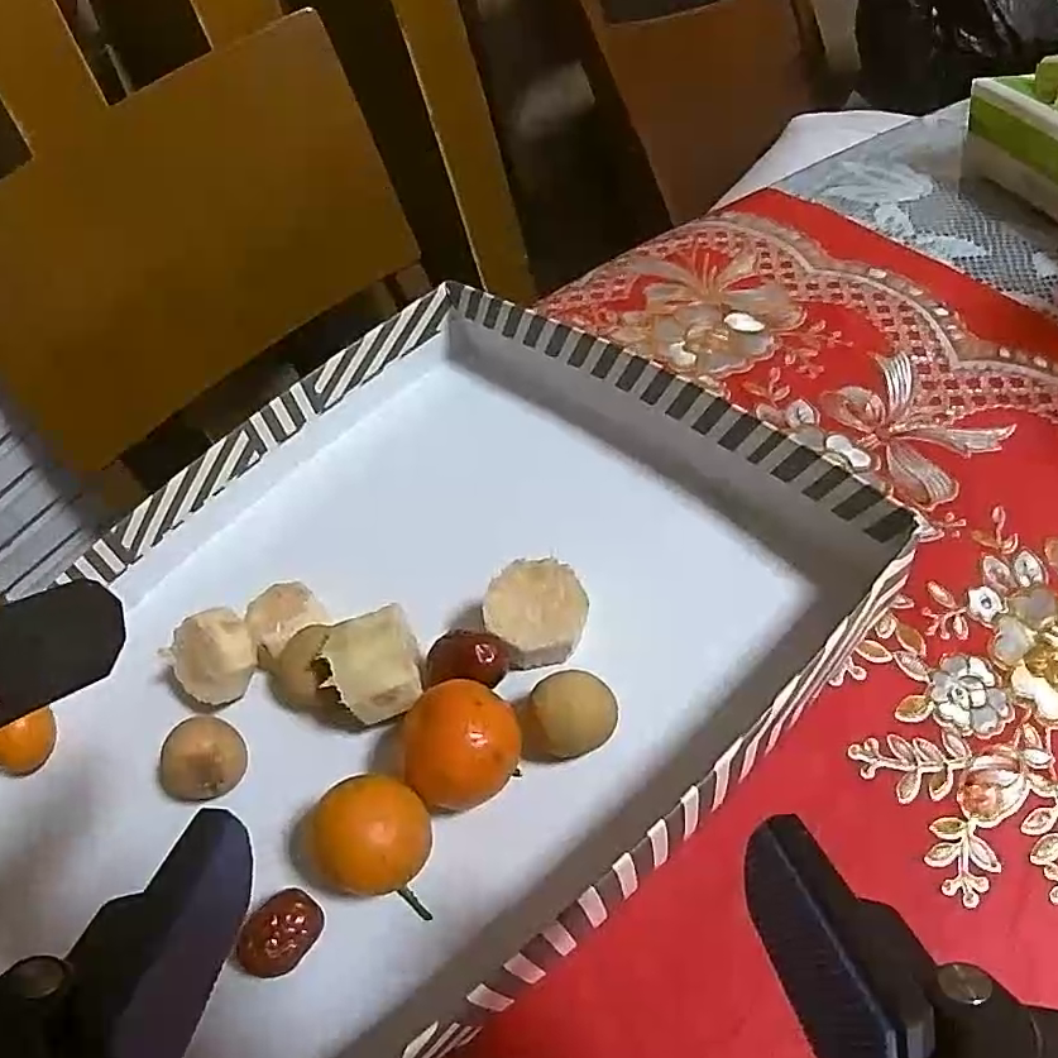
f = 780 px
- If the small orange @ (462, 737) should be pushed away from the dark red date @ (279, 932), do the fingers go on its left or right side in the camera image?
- left
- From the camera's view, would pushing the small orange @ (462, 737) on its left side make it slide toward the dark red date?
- no
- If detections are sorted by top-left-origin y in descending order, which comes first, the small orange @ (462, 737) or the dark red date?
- the dark red date
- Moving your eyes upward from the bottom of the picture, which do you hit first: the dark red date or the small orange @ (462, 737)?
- the dark red date
